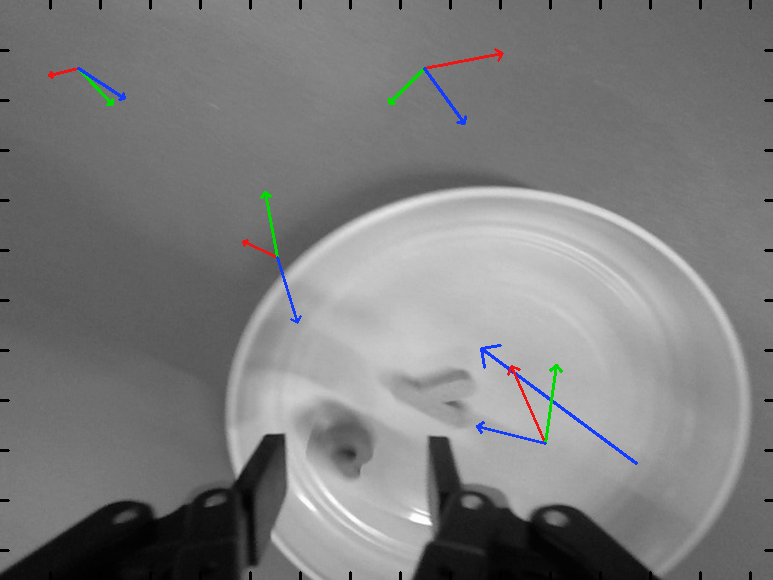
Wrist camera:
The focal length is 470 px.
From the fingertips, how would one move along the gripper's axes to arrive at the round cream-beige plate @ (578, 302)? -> 85 mm to the right, 53 mm up, 23 mm forward
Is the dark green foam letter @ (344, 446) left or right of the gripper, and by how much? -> 9 mm to the left
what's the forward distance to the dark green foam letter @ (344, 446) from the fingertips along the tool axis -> ~38 mm
